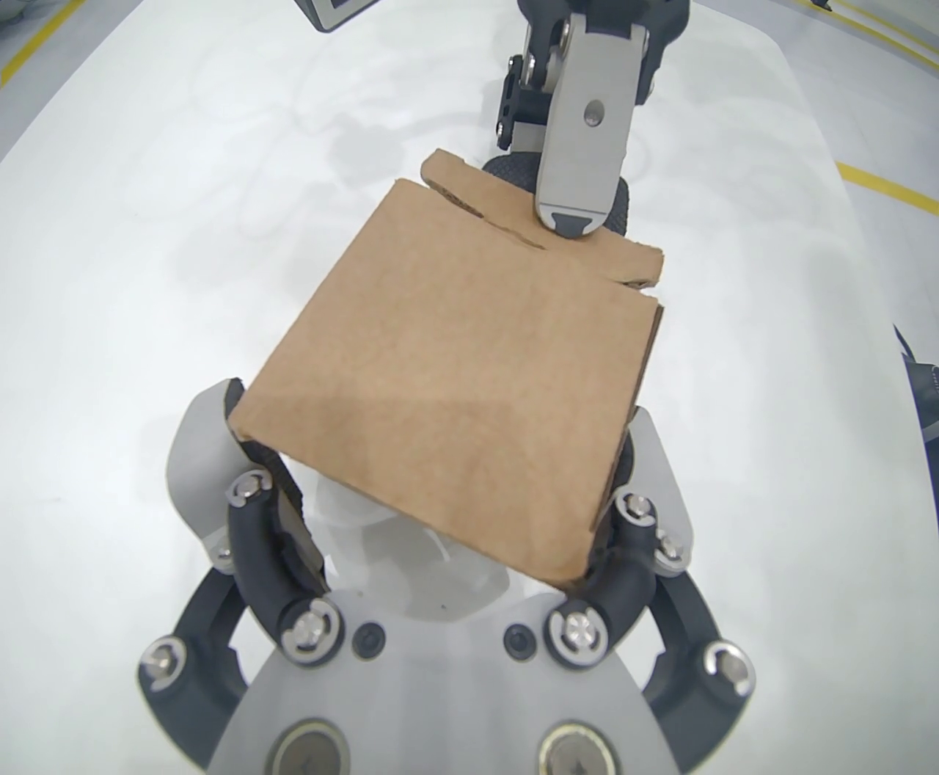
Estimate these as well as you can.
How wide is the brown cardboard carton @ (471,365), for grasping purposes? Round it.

3 in

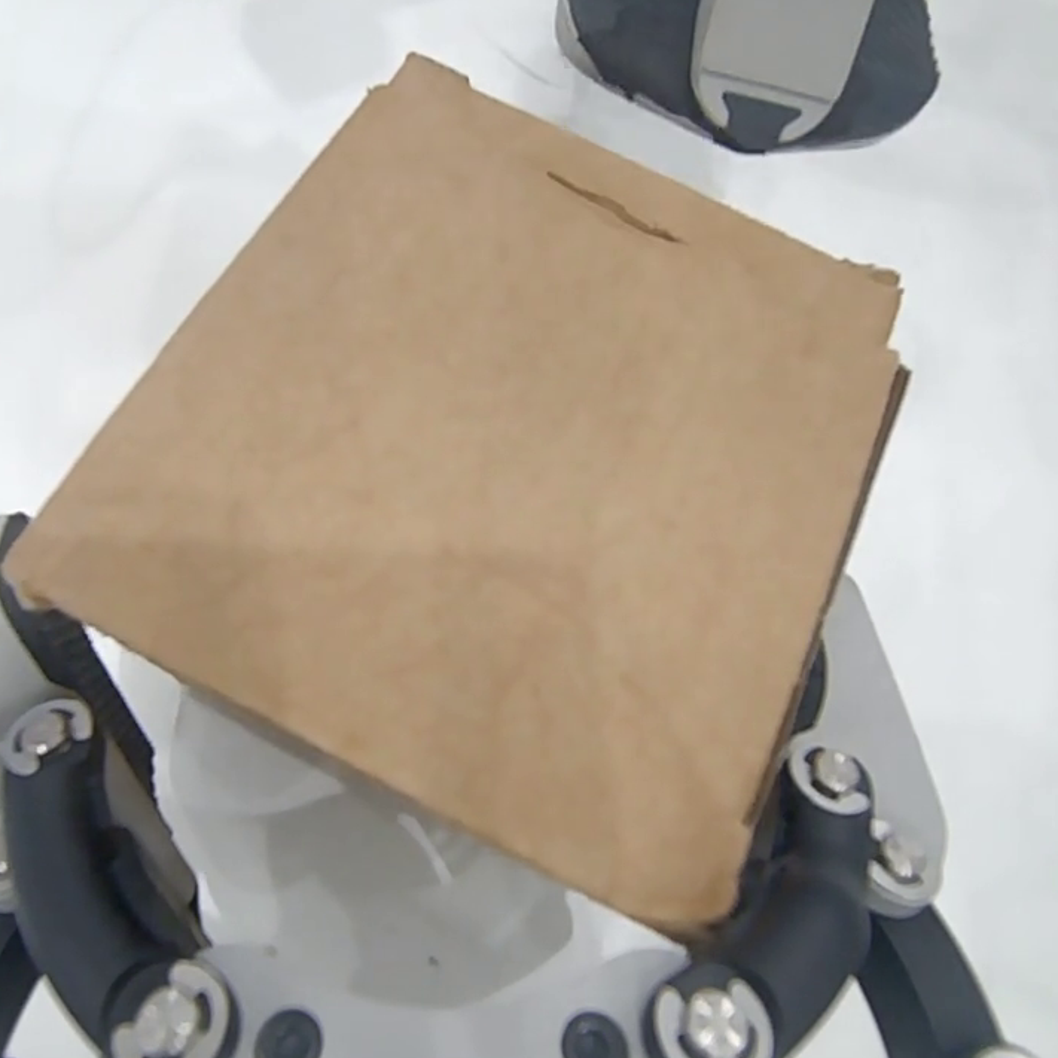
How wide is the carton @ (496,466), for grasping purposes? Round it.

3 in

